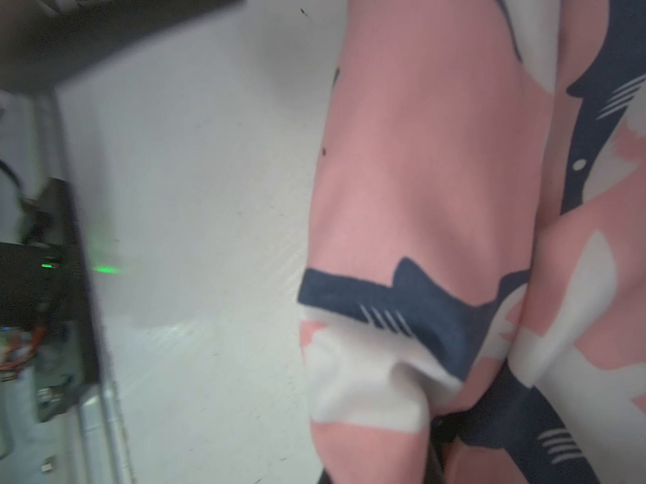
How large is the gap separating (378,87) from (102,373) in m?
0.256

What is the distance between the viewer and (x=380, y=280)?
6.1cm

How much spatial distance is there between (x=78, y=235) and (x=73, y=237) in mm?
16

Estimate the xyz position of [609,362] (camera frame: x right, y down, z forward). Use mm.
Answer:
(92, 36, 77)

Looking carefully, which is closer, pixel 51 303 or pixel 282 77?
pixel 282 77

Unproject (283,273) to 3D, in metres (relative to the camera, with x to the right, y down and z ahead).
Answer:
(-0.019, 0.015, 0.143)

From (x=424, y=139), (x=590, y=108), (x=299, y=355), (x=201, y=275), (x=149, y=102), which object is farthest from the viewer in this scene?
(x=149, y=102)

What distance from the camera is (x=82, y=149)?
257 mm

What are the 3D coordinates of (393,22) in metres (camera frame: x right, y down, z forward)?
(0.017, -0.049, 0.064)

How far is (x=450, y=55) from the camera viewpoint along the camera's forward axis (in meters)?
0.061

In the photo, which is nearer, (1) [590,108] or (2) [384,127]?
(2) [384,127]

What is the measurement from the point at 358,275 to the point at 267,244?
0.095 m

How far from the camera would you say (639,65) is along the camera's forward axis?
80 millimetres

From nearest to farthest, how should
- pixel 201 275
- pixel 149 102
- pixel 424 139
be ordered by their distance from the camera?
pixel 424 139
pixel 201 275
pixel 149 102

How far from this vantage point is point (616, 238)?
70 mm

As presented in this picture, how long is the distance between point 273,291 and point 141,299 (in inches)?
4.38

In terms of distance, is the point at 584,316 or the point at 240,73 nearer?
the point at 584,316

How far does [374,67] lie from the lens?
6.5 cm

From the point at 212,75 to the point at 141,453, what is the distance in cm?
23.2

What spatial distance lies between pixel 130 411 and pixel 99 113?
0.222 m

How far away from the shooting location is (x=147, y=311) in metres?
0.194

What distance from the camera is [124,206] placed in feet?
0.715

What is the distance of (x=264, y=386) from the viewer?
0.468ft
